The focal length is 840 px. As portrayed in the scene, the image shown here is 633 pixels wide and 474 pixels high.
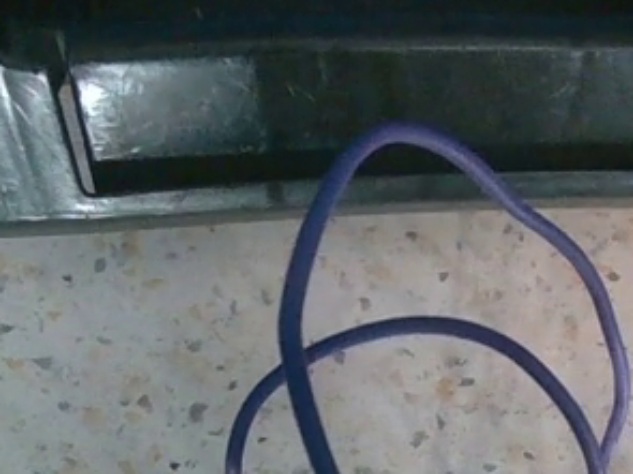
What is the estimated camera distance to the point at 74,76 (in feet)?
0.31

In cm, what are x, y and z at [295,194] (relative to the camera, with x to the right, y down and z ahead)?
(-0.2, -0.5, 10.7)

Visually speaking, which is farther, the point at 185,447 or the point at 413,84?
the point at 185,447

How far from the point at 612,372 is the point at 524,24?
2.67 inches

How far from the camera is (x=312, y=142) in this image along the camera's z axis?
4.16 inches

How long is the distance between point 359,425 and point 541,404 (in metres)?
0.03

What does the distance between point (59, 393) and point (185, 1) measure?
0.215ft

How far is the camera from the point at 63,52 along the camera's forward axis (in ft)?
0.31

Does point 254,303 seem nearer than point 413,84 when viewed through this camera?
No

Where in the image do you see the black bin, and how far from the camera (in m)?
[430,112], 0.104 m

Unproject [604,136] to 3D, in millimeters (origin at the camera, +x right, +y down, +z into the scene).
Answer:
(38, -13, 108)

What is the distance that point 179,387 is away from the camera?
5.28 inches

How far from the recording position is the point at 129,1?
0.14 meters

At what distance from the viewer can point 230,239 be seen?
0.14 m

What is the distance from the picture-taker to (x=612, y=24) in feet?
0.33

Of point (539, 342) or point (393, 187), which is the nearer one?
point (393, 187)

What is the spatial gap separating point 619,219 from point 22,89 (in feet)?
0.32

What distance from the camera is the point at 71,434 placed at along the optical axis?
0.13 m

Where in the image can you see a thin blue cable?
[445,329]
